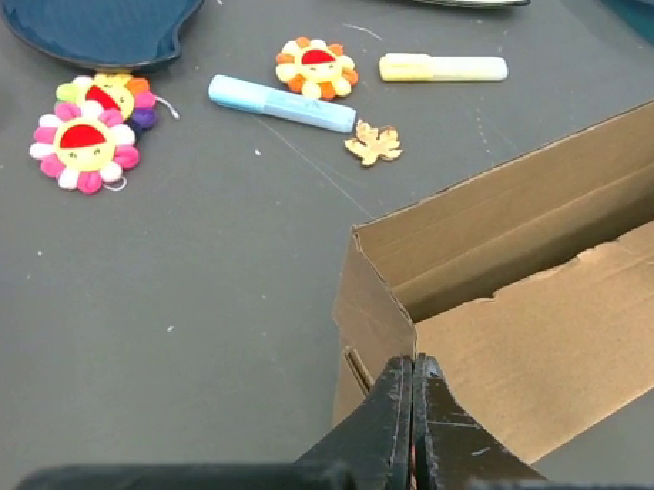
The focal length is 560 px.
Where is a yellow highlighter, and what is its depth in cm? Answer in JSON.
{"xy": [395, 66], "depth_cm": 48.7}
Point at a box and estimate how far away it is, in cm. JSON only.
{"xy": [563, 282], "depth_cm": 21.0}
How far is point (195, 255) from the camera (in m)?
0.389
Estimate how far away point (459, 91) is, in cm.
50.5
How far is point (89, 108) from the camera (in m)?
0.401
